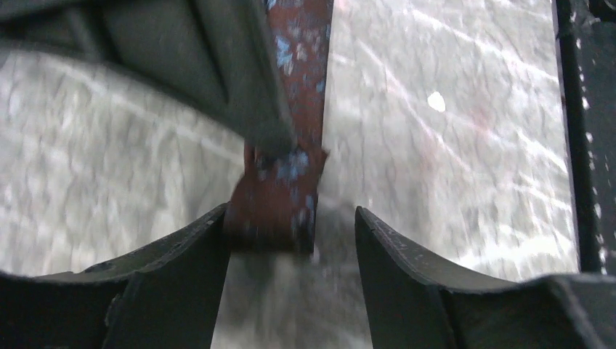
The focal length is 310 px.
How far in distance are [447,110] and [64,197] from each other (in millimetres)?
203

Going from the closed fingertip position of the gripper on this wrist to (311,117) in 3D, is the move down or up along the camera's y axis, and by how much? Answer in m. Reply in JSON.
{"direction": "up", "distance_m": 0.047}

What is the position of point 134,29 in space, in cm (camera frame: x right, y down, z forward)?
(-6.2, -5.2, 11.0)

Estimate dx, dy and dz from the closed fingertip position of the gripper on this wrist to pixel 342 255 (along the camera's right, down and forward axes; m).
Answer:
(0.023, 0.021, 0.003)

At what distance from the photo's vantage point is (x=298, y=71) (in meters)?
0.16

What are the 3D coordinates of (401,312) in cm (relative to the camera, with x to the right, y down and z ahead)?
(2.3, 3.3, 7.5)

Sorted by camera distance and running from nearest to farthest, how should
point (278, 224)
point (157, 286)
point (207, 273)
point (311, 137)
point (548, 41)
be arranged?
point (157, 286) < point (207, 273) < point (278, 224) < point (311, 137) < point (548, 41)

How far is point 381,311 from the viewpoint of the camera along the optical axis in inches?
3.71

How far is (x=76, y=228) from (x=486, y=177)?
0.21m

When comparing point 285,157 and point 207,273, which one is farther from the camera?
point 285,157

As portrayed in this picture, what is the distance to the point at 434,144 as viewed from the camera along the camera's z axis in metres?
0.17

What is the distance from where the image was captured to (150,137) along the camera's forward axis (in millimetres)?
161

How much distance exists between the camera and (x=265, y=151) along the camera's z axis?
14.0 cm

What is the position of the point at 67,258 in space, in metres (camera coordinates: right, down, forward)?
(-0.113, 0.039, 0.146)

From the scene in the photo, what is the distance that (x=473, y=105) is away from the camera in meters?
0.17

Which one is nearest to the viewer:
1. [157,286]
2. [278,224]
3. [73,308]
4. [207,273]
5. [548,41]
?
[73,308]

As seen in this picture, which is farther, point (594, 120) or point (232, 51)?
point (594, 120)

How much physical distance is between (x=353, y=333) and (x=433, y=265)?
0.08 meters

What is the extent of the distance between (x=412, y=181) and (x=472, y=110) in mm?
55

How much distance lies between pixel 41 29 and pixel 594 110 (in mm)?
263

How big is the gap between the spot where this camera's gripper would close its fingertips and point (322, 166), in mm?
26

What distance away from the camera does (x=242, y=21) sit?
111mm

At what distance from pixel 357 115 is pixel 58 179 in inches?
6.10

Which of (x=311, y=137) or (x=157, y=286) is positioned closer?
(x=157, y=286)

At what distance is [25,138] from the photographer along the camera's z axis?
0.518 ft

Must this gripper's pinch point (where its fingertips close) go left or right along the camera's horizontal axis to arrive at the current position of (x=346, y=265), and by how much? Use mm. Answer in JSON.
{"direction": "right", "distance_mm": 25}

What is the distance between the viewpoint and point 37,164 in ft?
0.51
